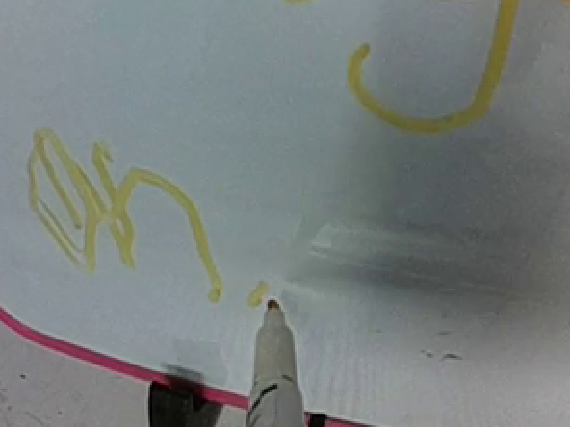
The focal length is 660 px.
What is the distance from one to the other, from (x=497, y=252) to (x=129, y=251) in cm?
8.9

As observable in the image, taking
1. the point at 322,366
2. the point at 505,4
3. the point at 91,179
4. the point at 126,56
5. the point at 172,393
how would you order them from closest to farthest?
the point at 505,4
the point at 126,56
the point at 91,179
the point at 322,366
the point at 172,393

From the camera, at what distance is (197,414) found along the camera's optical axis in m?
0.204

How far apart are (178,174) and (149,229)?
21mm

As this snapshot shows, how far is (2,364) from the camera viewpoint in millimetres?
237

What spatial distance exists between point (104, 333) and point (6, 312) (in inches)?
1.55

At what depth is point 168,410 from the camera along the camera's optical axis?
7.86 inches

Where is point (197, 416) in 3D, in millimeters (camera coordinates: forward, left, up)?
(205, 27, -65)

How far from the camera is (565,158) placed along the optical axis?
11.8 cm

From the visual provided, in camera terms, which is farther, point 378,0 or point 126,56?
point 126,56

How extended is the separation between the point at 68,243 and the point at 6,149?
0.031 meters

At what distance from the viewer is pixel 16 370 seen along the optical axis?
23.6cm

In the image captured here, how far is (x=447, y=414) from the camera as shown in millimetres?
179

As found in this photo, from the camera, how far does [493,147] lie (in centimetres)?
12.0

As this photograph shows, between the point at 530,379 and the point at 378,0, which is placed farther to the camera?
the point at 530,379

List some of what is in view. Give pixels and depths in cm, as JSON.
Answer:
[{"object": "grey marker", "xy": [276, 404], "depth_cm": 10.3}]

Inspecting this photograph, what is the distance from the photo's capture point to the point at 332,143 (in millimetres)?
129

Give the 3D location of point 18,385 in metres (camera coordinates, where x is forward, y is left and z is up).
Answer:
(0.233, 0.100, -0.067)
